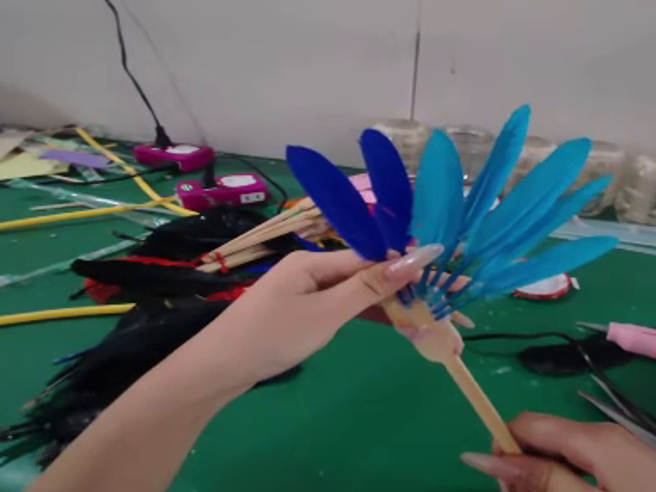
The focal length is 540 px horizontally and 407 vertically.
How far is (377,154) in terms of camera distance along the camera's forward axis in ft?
0.759

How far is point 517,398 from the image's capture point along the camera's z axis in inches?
15.36

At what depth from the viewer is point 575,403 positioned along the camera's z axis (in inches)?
15.01

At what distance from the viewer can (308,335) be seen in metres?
0.247

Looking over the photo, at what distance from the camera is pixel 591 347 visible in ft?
1.403

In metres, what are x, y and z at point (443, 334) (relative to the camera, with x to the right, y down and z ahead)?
(0.056, 0.054, 0.259)

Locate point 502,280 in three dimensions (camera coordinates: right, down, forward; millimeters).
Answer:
(80, 21, 241)

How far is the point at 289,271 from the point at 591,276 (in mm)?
396

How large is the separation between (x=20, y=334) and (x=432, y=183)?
39.5 centimetres

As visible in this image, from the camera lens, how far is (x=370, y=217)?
0.813ft

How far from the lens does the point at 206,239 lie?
1.912 feet

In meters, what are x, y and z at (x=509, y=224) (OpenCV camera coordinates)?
(0.080, -0.012, 0.228)

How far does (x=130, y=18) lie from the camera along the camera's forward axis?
744 mm

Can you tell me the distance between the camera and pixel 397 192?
0.241 m
